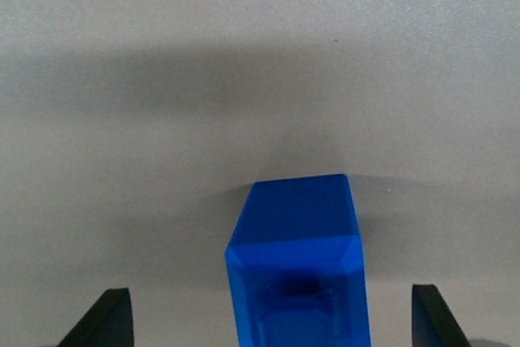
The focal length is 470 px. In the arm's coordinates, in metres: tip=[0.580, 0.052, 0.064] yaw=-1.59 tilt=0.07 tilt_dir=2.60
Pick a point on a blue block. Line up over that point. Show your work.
Blue block: pixel (297, 267)
Spot straight below the gripper: (277, 276)
Gap right in the picture ≈ 0.006 m
Gap up in the picture ≈ 0.003 m
Picture right, in the arm's axes = (cos(yaw), sin(yaw)) = (cos(-1.59), sin(-1.59)) = (-0.019, -1.000)
Picture up, in the arm's axes = (-sin(yaw), cos(yaw)) = (1.000, -0.019)
Move = gap right * picture right + gap up * picture up = 0.006 * (-0.019, -1.000) + 0.003 * (1.000, -0.019) = (0.003, -0.006) m
Goal = tip + move = (0.580, 0.052) + (0.003, -0.006) = (0.583, 0.046) m
Distance to move = sqrt(0.003^2 + (-0.006)^2) = 0.007 m
Lined up before moving (within 0.02 m)? 0.007 < 0.02, so yes
